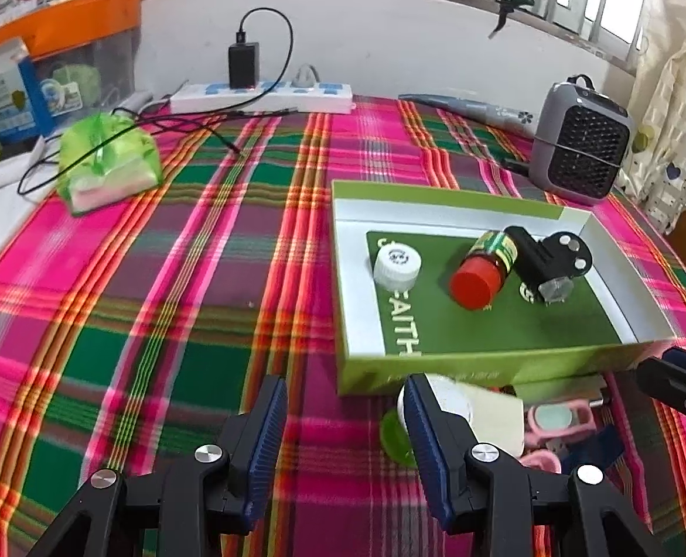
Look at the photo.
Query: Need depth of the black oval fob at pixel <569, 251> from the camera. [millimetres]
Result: Approx. 248 mm.
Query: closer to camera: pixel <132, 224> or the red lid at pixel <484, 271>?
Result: The red lid at pixel <484, 271>.
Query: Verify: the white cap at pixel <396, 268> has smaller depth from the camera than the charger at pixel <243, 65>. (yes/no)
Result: Yes.
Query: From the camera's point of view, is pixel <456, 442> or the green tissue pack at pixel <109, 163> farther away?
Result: The green tissue pack at pixel <109, 163>.
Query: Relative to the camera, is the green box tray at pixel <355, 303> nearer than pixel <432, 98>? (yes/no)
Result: Yes.
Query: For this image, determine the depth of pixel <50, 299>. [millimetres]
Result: Approx. 191 mm.
